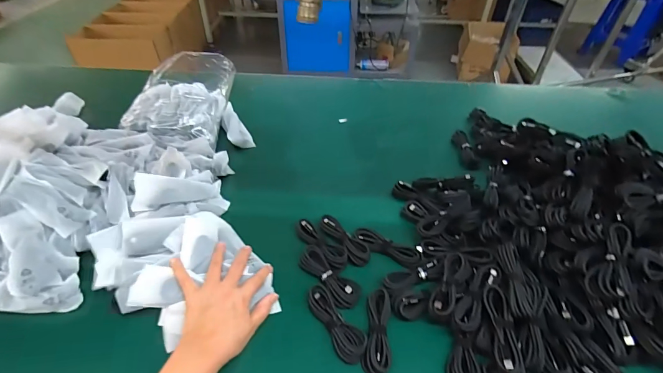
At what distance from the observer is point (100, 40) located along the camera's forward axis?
2017mm

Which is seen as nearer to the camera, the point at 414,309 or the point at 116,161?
the point at 414,309

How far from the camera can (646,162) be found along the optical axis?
0.614 metres

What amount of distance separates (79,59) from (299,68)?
1.300 metres

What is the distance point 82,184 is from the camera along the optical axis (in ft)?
1.900

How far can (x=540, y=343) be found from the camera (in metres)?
0.444

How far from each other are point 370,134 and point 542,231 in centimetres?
43.4

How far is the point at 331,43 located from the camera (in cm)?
225.8

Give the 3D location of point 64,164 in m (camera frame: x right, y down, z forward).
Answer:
(-0.460, -0.038, 0.593)

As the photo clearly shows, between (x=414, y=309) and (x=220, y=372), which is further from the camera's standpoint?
(x=414, y=309)

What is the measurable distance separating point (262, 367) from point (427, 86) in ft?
2.688

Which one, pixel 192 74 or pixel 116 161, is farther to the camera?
pixel 192 74

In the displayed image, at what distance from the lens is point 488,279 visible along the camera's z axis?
1.615 feet

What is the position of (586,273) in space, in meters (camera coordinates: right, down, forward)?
(0.350, 0.119, 0.486)

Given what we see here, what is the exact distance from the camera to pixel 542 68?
229.9 centimetres

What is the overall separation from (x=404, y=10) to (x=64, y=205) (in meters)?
2.190

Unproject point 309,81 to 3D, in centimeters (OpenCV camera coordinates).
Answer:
(-6.4, -30.5, 101.7)

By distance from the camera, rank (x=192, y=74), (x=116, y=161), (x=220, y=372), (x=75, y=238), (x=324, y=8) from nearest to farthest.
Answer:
(x=220, y=372)
(x=75, y=238)
(x=116, y=161)
(x=192, y=74)
(x=324, y=8)

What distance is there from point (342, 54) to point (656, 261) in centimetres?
208.3

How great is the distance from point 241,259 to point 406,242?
280 millimetres

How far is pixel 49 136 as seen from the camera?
0.599 metres

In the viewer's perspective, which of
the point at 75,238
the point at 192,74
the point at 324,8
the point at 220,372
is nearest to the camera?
the point at 220,372

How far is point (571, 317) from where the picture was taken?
46.9cm
